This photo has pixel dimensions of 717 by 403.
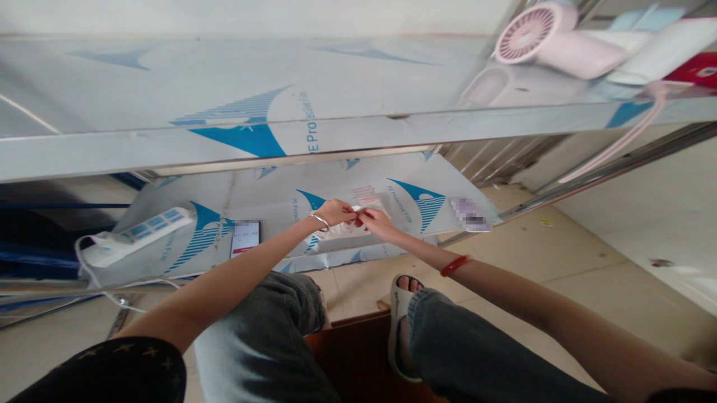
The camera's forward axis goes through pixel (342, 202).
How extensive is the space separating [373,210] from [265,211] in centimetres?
37.1

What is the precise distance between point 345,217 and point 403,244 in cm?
12.5

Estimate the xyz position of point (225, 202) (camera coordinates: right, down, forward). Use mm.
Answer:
(-393, -1, 601)

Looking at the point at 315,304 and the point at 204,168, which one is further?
the point at 204,168

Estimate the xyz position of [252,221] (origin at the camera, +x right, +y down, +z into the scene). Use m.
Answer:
(-0.280, 0.077, 0.558)

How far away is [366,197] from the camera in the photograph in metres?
0.605

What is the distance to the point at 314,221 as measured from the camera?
324 mm

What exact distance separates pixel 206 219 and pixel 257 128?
59.1 centimetres

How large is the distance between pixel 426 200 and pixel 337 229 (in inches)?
13.26

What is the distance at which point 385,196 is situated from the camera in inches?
24.98

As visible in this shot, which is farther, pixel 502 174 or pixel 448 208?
pixel 502 174

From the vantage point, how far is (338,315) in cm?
77.5

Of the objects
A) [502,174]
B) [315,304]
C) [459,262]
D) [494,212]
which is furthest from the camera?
[502,174]

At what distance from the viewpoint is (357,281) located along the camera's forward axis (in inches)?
34.79

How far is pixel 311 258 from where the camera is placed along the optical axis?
2.896 feet

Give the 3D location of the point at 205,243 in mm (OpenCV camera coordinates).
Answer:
(-389, 153, 507)

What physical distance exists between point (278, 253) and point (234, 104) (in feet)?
0.805

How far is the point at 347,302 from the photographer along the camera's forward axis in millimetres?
823

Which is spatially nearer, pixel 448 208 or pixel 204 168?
pixel 448 208

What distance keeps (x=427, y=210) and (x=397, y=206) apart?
0.100 metres

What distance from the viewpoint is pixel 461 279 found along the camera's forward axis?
0.266m

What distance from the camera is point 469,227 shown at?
1.823 feet

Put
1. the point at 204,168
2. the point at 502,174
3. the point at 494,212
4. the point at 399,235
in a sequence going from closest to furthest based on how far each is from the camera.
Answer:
the point at 399,235 → the point at 494,212 → the point at 204,168 → the point at 502,174
